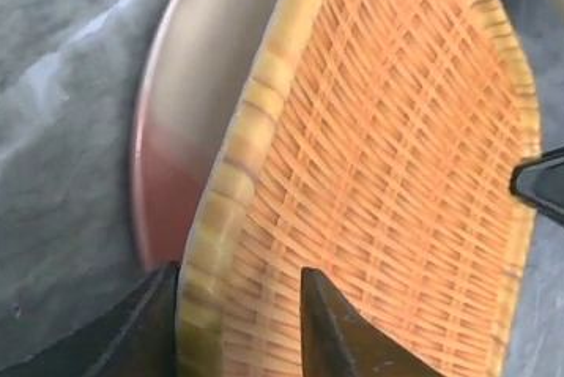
The forward distance from the fingertips along the tool axis to the pale plate at pixel column 205, row 43 is 7.9 cm.
To reach the pale plate at pixel column 205, row 43, the hand has to go left.
The lateral correction needed for the tan-orange woven-look plate at pixel column 385, row 123 is to the right.
